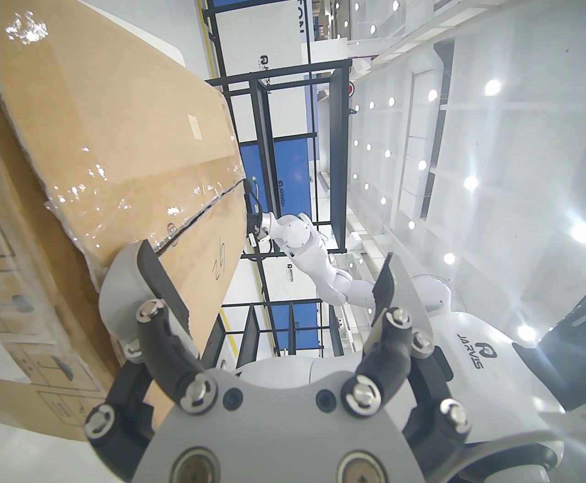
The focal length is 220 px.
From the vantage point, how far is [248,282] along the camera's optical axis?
322.0cm

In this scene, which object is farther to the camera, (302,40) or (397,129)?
(397,129)

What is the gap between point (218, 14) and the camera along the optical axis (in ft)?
7.129

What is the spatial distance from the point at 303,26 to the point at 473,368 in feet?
10.562

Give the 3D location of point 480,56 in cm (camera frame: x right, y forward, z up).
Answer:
(332.8, 321.7, 312.3)

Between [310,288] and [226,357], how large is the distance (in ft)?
6.255

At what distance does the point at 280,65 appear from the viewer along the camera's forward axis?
2381 millimetres

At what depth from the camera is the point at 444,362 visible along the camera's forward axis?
0.386 meters

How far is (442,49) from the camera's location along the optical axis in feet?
12.442

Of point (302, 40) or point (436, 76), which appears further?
point (436, 76)

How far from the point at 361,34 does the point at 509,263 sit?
5060 mm

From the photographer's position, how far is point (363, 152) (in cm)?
615.7

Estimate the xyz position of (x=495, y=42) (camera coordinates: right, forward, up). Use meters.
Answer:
(3.340, 2.915, 3.155)

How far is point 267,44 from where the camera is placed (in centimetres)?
229.4

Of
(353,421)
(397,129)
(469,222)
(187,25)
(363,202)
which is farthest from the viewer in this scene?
(363,202)

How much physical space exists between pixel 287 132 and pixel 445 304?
8.966ft

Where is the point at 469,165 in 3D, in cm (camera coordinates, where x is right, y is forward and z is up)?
(344.3, 379.7, 145.3)

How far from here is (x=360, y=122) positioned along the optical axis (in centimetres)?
591.4

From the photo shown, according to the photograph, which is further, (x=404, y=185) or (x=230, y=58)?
(x=404, y=185)

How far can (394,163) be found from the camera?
534.4 cm

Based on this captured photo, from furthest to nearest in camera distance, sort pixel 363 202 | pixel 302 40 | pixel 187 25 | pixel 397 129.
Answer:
pixel 363 202, pixel 397 129, pixel 302 40, pixel 187 25

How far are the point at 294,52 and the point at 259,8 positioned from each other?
54.9cm

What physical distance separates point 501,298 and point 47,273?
478.0 centimetres
